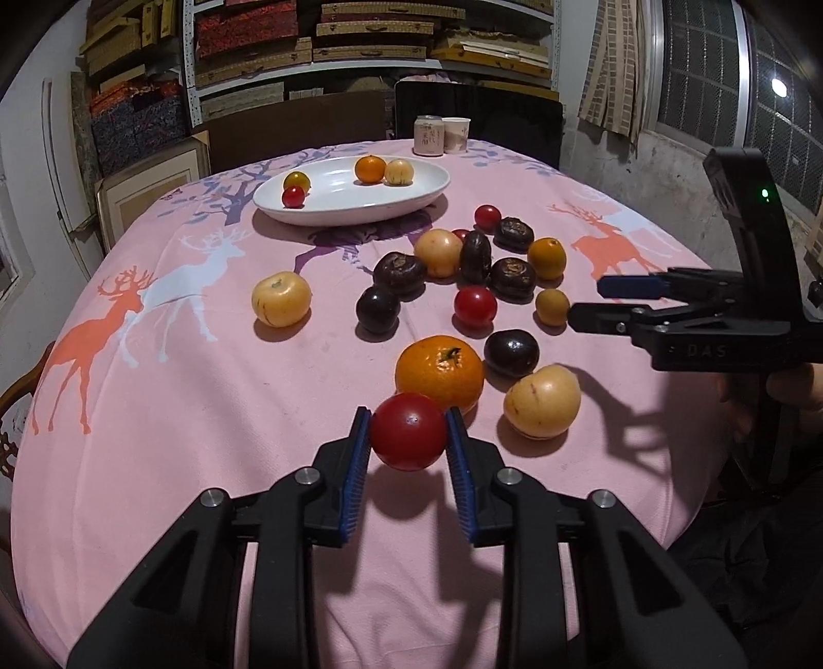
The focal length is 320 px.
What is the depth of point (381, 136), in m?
1.285
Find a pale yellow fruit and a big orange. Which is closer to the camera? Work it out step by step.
Pale yellow fruit: pixel (398, 172), depth ≈ 39.9 cm
Big orange: pixel (440, 371), depth ≈ 14.7 cm
Compare the depths: 14.7 < 39.9
Answer: big orange
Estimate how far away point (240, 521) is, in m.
0.061
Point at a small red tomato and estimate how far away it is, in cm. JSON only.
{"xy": [293, 196], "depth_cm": 34.4}
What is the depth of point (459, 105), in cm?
119.7
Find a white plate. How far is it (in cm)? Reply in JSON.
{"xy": [427, 198], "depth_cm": 31.7}
